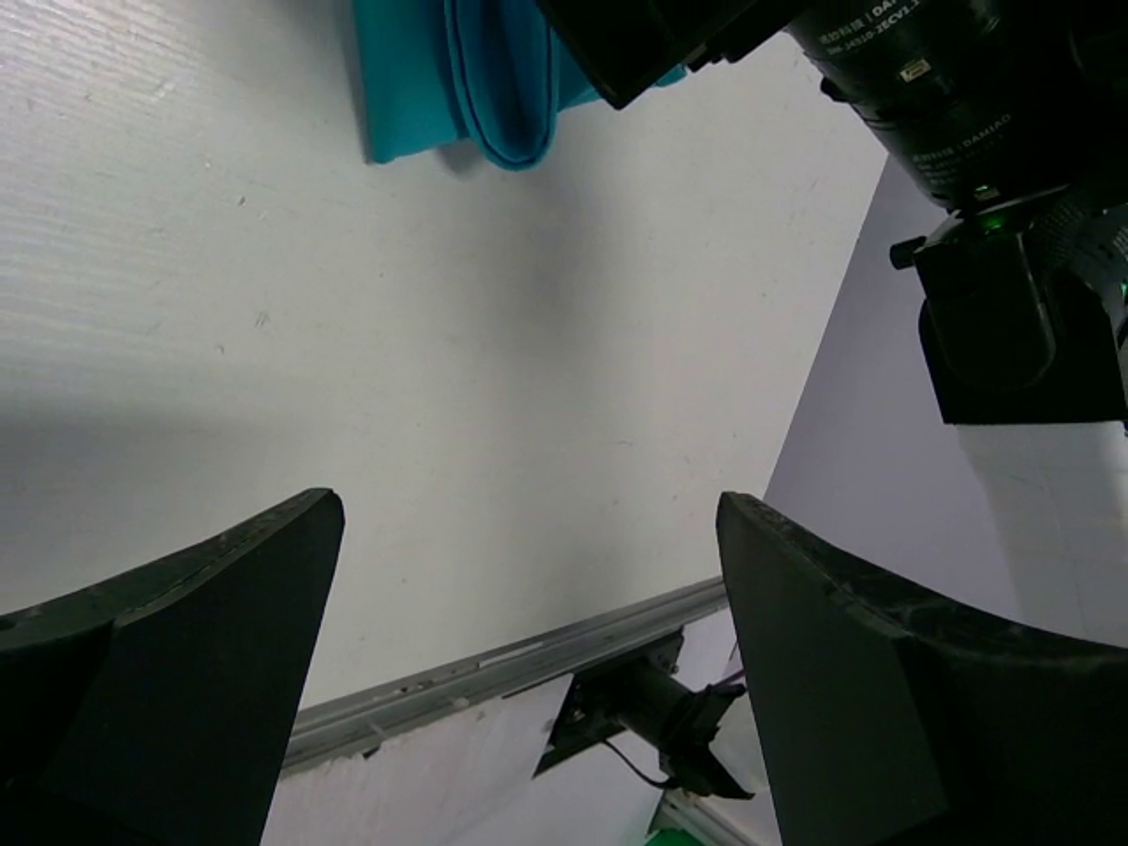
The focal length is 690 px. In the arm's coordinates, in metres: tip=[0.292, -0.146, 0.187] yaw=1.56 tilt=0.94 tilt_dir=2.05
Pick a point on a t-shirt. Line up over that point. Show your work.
T-shirt: pixel (450, 80)
Going straight down, the gripper lands at: (168, 332)
Error right in the picture ~ 0.114 m
Error up in the picture ~ 0.079 m
Picture right, in the arm's axes = (cos(yaw), sin(yaw)) = (cos(1.56), sin(1.56)) = (0.011, 1.000)
Picture up, in the arm's axes = (-sin(yaw), cos(yaw)) = (-1.000, 0.011)
Move = error right * picture right + error up * picture up = 0.114 * (0.011, 1.000) + 0.079 * (-1.000, 0.011) = (-0.078, 0.115) m
New position = tip + move = (0.292, -0.146) + (-0.078, 0.115) = (0.214, -0.031) m
Distance to move = sqrt((-0.078)**2 + 0.115**2) = 0.139 m
Lined up before moving (within 0.02 m)? 0.139 >= 0.02, so no
